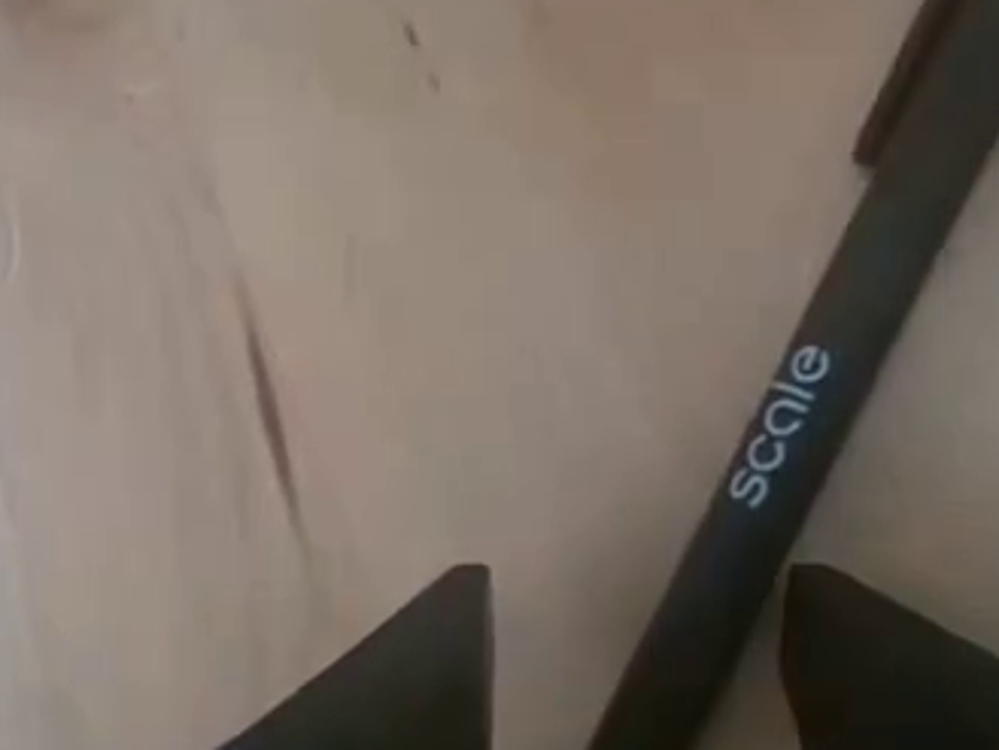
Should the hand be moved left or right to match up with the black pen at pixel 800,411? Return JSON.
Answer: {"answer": "right"}
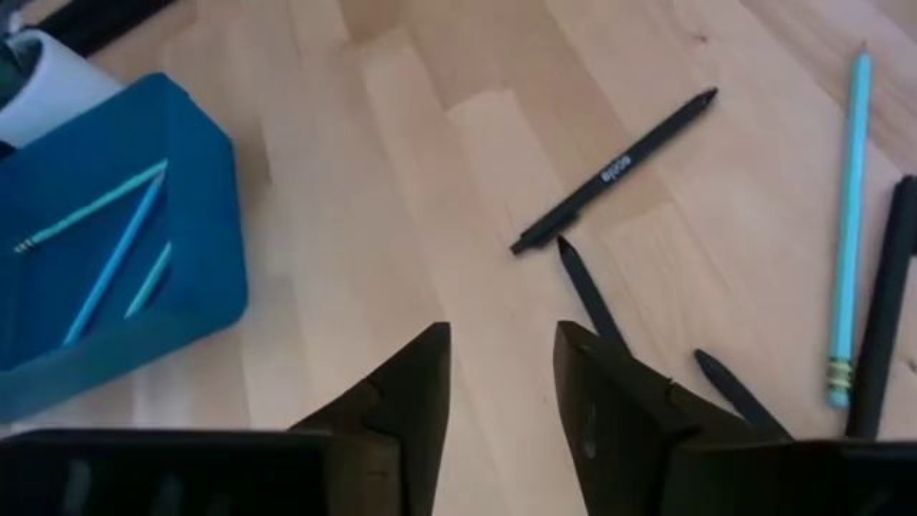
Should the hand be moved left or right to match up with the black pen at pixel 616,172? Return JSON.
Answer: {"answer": "right"}
